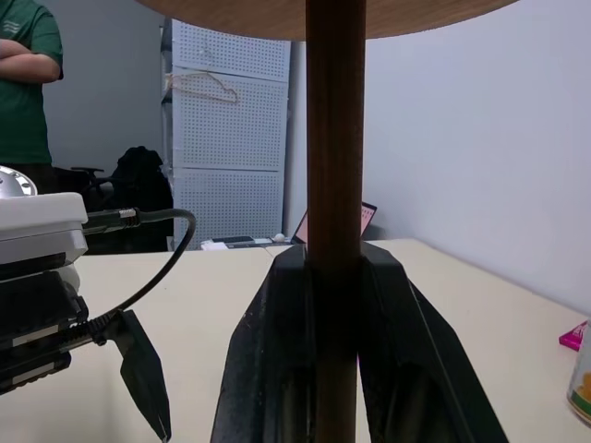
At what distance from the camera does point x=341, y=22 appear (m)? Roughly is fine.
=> 0.07
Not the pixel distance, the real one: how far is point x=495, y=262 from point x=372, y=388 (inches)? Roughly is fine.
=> 28
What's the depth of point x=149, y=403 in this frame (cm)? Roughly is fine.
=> 17
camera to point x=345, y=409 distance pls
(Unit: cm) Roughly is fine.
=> 9
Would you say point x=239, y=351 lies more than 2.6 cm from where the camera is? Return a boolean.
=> True
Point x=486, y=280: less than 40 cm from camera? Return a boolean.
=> False
